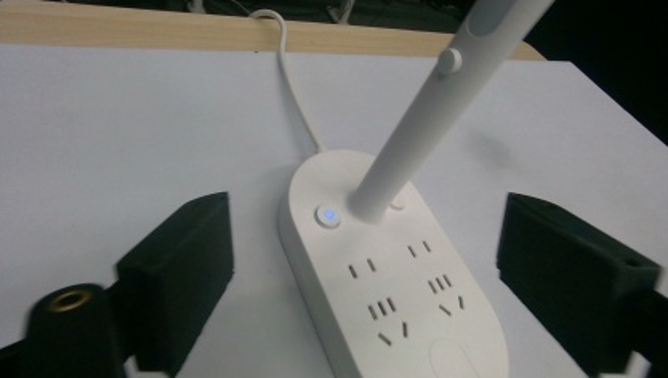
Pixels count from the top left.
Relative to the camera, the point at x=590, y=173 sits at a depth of 40.9 cm.
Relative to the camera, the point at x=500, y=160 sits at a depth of 36.3 cm.
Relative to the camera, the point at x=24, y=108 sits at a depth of 22.2 cm.
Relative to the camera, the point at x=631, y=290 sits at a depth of 6.4 cm.
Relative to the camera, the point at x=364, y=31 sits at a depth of 44.9 cm.
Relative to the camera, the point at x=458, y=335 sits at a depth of 19.1 cm.
